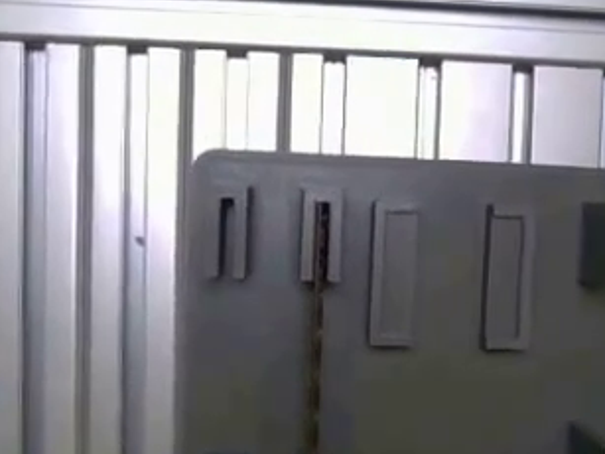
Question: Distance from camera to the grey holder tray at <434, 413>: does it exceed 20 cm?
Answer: Yes

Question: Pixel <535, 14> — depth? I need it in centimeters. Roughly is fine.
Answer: 32 cm

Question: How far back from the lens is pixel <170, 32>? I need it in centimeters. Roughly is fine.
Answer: 32 cm

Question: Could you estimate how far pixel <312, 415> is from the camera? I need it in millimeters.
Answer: 313 mm

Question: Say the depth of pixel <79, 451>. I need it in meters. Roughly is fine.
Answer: 0.32 m

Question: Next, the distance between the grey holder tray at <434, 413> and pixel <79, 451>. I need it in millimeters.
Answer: 146 mm

